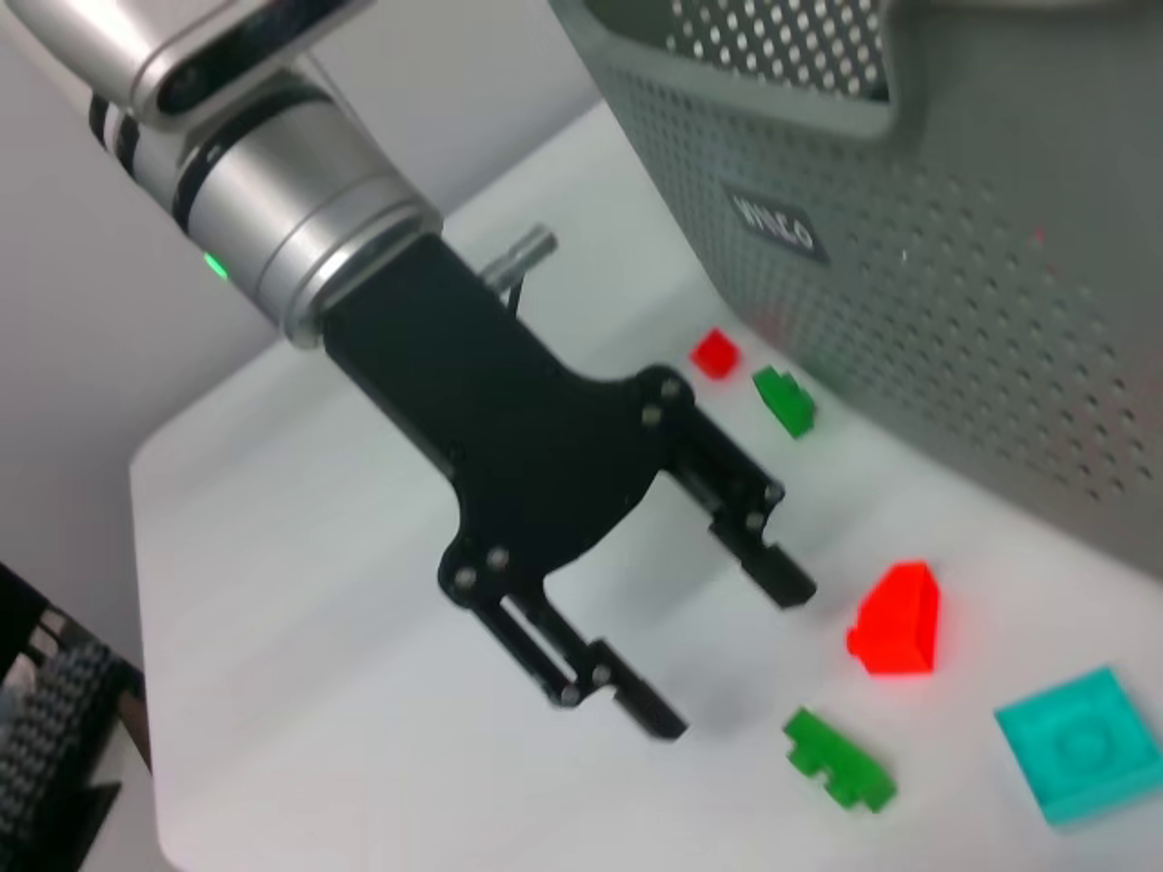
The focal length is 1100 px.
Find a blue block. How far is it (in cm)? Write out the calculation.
Location: (1087, 754)
Edges: (1056, 687), (1112, 806)
Size in the image = √((1112 - 1056)² + (806 - 687)²) = 132 px
True size ≈ 3.2 cm
Distance from the camera = focal length × true size / size in the image = 1100 × 3.2 / 132 = 26.7 cm
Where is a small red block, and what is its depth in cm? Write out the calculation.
Location: (716, 355)
Edges: (701, 341), (732, 372)
Size in the image = √((732 - 701)² + (372 - 341)²) = 44 px
True size ≈ 1.9 cm
Distance from the camera = focal length × true size / size in the image = 1100 × 1.9 / 44 = 47.5 cm
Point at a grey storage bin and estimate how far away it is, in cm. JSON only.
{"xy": [914, 186], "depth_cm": 25.4}
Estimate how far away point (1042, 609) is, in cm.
32.2
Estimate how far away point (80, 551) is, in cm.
82.9
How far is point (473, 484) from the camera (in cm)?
28.5
